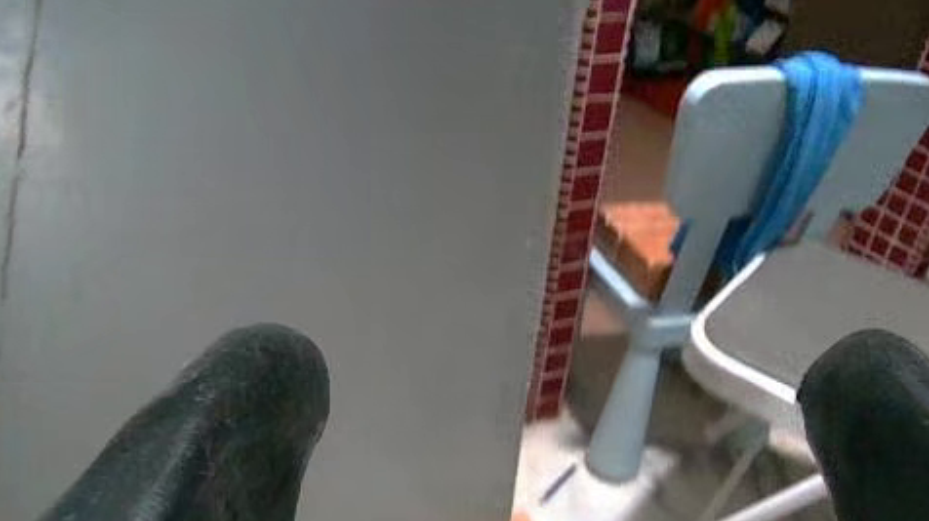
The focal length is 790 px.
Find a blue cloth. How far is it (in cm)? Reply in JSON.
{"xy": [807, 139], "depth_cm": 87.6}
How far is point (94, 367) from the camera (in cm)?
40.8
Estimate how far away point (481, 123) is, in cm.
46.4
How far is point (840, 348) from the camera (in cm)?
10.2
